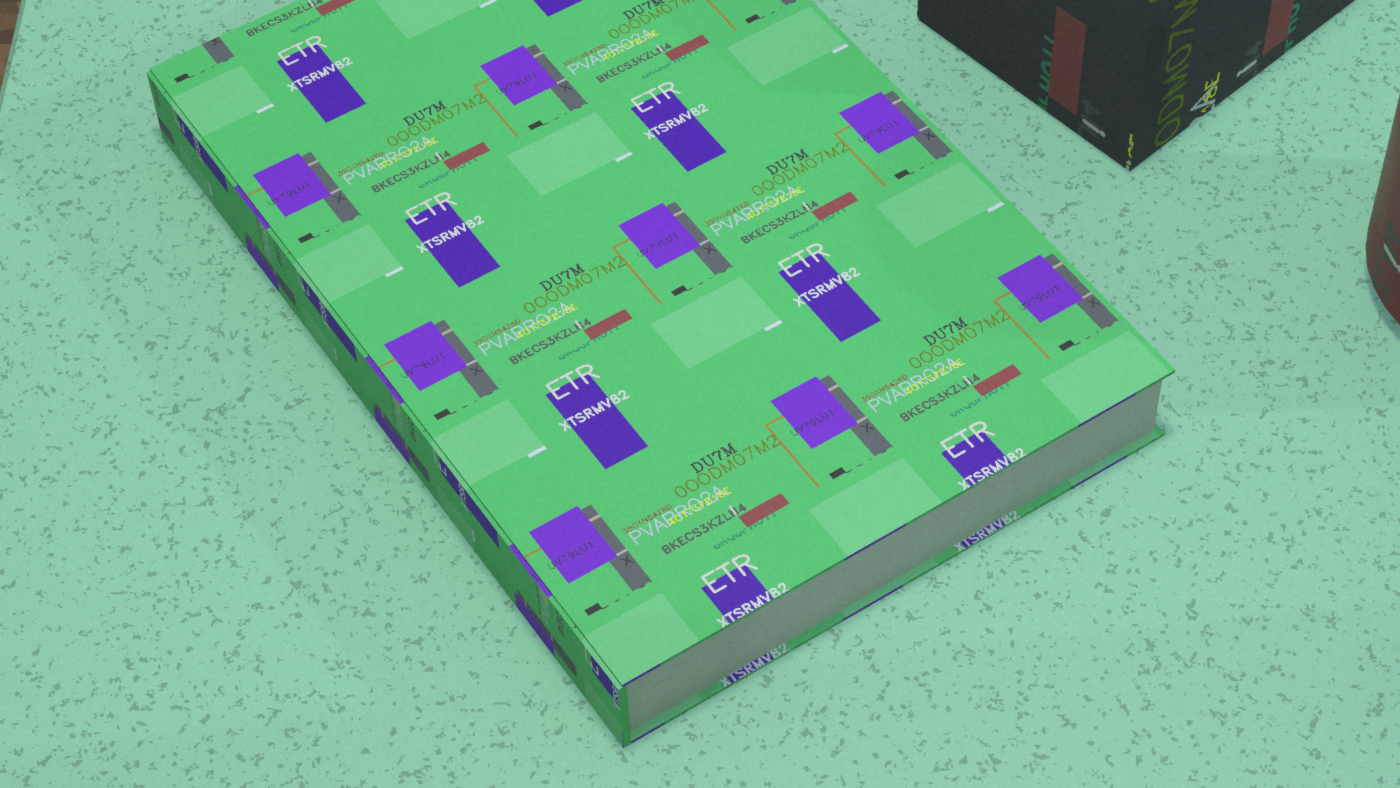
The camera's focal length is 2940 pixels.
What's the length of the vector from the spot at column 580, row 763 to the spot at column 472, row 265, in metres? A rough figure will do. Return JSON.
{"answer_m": 0.12}
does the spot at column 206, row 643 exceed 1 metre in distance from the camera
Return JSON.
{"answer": false}
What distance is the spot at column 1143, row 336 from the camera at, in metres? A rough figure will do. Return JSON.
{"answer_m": 0.67}
